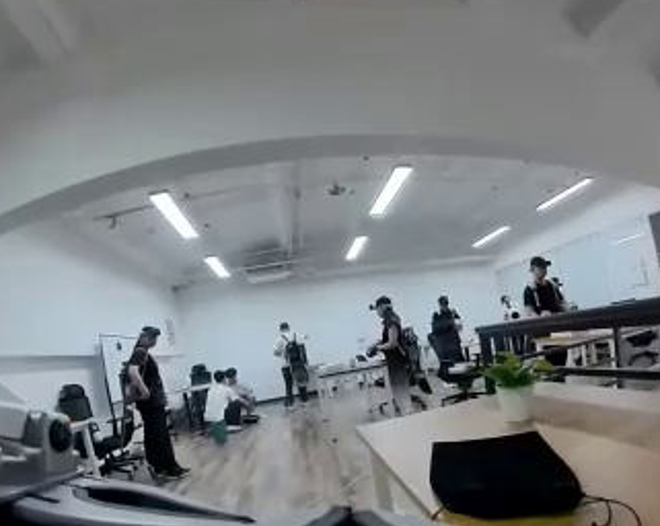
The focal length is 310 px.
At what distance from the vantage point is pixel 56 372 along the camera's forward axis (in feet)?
8.787

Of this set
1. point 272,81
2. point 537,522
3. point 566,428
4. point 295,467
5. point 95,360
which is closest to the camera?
point 537,522

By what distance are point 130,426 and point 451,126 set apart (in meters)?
3.849

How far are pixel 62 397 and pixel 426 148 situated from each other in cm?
416.6

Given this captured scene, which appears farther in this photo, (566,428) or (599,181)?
(599,181)

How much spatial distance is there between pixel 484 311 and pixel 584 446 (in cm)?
558.8

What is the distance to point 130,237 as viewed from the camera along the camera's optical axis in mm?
4213

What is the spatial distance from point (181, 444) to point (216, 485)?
6.478 feet

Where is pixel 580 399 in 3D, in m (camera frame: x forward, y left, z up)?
(0.704, -0.760, -0.363)

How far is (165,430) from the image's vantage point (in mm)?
2596

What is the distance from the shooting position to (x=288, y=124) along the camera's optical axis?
69.38 inches

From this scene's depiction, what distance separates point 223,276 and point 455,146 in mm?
4491

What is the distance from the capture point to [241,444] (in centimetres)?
338.1

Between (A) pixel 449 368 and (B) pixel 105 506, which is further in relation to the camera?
(A) pixel 449 368

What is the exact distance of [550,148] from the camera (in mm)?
2060

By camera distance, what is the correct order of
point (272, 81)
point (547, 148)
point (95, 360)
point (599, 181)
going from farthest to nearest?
1. point (599, 181)
2. point (95, 360)
3. point (547, 148)
4. point (272, 81)

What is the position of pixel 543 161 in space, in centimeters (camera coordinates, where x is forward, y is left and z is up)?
(220.3, -163.5, 88.7)

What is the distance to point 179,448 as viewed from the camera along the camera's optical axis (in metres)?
3.459

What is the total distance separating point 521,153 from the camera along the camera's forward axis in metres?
2.094

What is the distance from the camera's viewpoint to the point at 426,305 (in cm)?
541.3

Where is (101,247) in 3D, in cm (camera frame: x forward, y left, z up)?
(403.8, 324.5, 38.6)

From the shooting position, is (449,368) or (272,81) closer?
(272,81)

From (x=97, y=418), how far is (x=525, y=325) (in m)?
4.453
